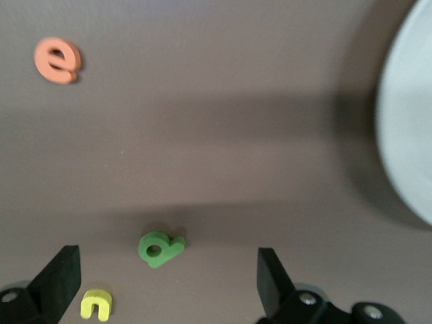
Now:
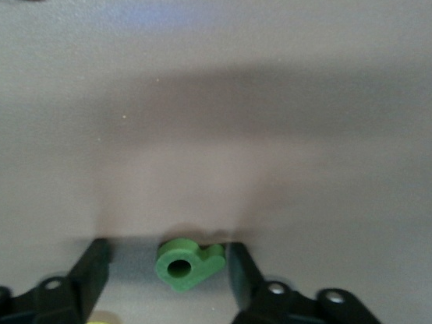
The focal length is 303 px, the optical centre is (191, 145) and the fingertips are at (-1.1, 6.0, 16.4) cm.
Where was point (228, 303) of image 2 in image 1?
[187, 277]
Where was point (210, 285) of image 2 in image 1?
[174, 263]
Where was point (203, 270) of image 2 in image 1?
[170, 252]
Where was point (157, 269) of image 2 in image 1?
[139, 251]
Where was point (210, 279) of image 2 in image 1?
[174, 259]
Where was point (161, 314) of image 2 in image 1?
[141, 283]
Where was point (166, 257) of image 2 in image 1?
[145, 243]
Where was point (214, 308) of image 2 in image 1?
[178, 281]
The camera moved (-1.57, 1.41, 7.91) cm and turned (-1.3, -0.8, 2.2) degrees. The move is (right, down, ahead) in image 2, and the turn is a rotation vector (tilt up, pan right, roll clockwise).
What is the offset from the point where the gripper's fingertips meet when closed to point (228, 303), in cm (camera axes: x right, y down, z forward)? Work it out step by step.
Match in image 1: (187, 277)
Lens distortion: small
With the camera's turn undone = (187, 277) rotated by (1.3, 0.8, -2.2) degrees = (196, 269)
Disparity in y = 269 - 303 = -34 px
Pixels from centre = 269 - 145 = 124 px
Depth = (focal length * move down - pixels from centre * move ahead) / disparity = (303 * 1.41 - 124 * 7.91) / (-34) = (427.23 - 980.84) / (-34) = -553.61 / (-34) = 16.3 cm
Right of the camera = (x - centre x) * depth / focal length = (228 - 191) * 16.3 / 303 = 2.0 cm
Down from the camera = (y - centre y) * depth / focal length = (303 - 145) * 16.3 / 303 = 8.5 cm
From the fingertips = (right, down, depth) - fingertips = (2.0, 8.5, 16.3) - (-1.1, 6.0, 16.4) = (3.1, 2.5, -0.1) cm
If I closed now, would that point be between the fingertips? no
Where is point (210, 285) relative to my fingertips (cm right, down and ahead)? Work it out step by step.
Match in image 1: (174, 263)
Lens distortion: small
With the camera's turn undone = (174, 263) rotated by (1.3, 0.8, -2.2) degrees = (183, 256)
Disparity in y = 256 - 285 = -29 px
Pixels from centre = 256 - 145 = 111 px
Depth = (focal length * move down - pixels from centre * move ahead) / disparity = (303 * 1.41 - 111 * 7.91) / (-29) = (427.23 - 878.01) / (-29) = -450.78 / (-29) = 15.5 cm
Right of the camera = (x - centre x) * depth / focal length = (210 - 191) * 15.5 / 303 = 1.0 cm
Down from the camera = (y - centre y) * depth / focal length = (285 - 145) * 15.5 / 303 = 7.2 cm
From the fingertips = (right, down, depth) - fingertips = (1.0, 7.2, 15.5) - (-1.1, 6.0, 16.4) = (2.1, 1.2, -0.9) cm
If I closed now, would that point be between the fingertips? maybe
